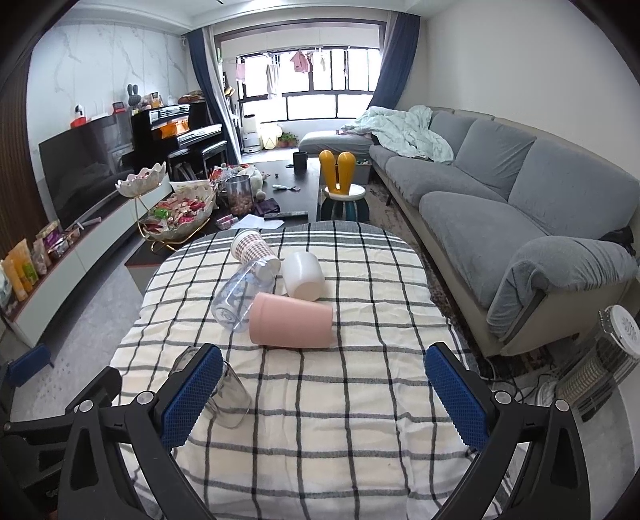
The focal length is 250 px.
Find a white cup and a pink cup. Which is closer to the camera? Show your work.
White cup: at (303, 277), depth ~ 38.4 cm
Pink cup: at (285, 322), depth ~ 31.0 cm
Comparison: 31.0 < 38.4
Answer: pink cup
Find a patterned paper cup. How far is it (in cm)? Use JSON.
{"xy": [250, 246], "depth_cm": 44.7}
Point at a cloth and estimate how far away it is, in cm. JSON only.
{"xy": [327, 429], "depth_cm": 25.0}
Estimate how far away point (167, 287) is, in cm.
45.0
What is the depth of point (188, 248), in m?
0.56
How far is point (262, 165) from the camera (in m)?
1.53
